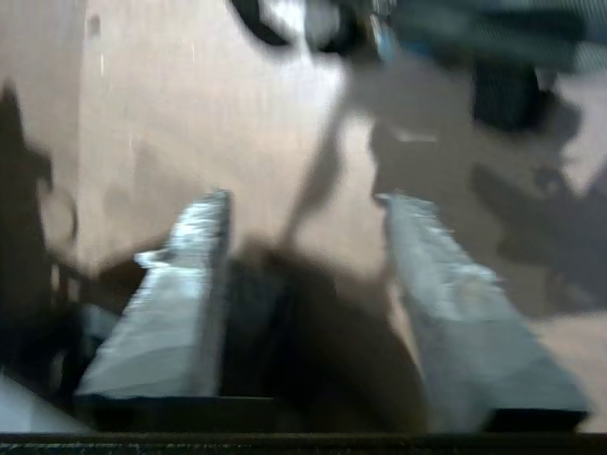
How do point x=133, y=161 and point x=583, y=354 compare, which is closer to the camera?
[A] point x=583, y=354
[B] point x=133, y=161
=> [A]
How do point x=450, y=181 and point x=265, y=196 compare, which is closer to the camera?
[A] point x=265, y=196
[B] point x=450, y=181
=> [B]
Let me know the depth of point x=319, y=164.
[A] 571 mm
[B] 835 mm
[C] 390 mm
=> [C]
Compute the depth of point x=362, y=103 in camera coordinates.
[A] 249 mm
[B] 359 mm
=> [B]
